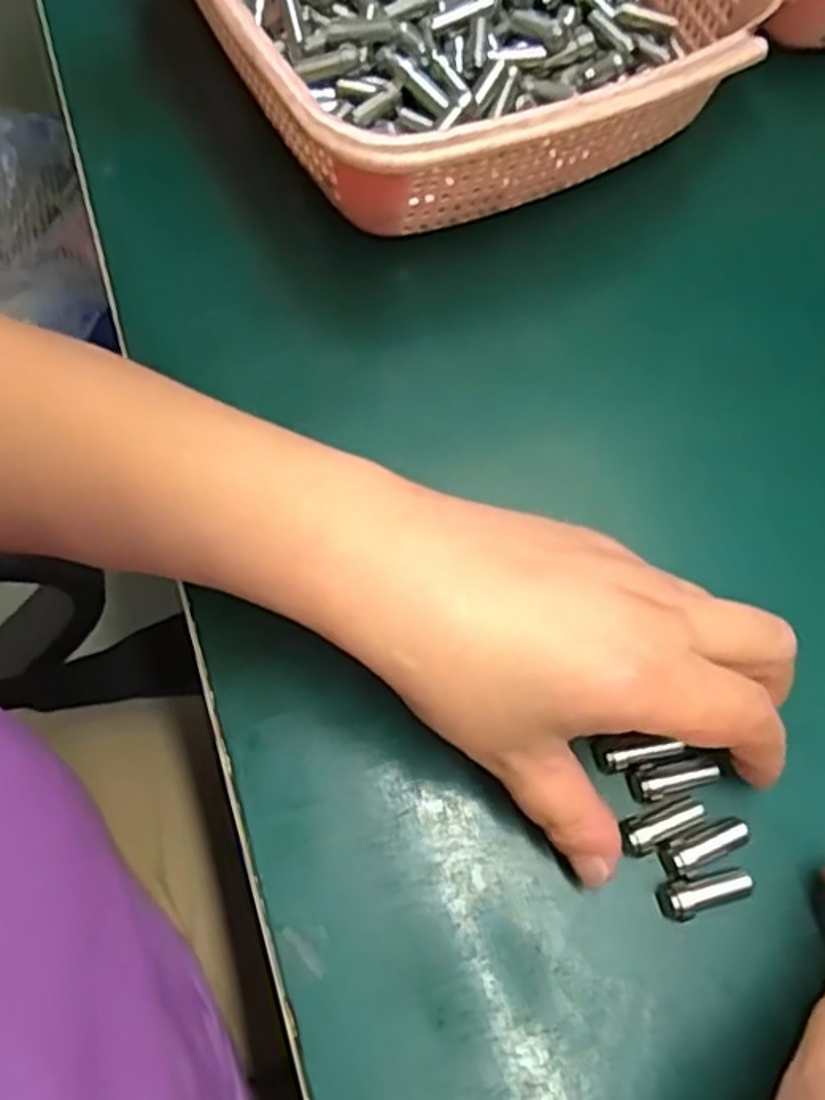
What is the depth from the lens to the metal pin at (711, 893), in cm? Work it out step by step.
Edges: (657, 903), (754, 886)
Real size parallel to the image plane ≈ 3.0 cm
Size in the image = √((754 − 657)² + (903 − 886)²) = 98 px
Focal length ≈ 900 px
Depth = focal length × real size ÷ size in the image = 900 × 3.0 ÷ 98 = 27.6 cm
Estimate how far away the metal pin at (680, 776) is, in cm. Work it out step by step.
Edges: (630, 789), (717, 761)
Real size parallel to the image plane ≈ 2.9 cm
Size in the image = √((717 − 630)² + (789 − 761)²) = 91 px
Depth = focal length × real size ÷ size in the image = 900 × 2.9 ÷ 91 = 28.7 cm
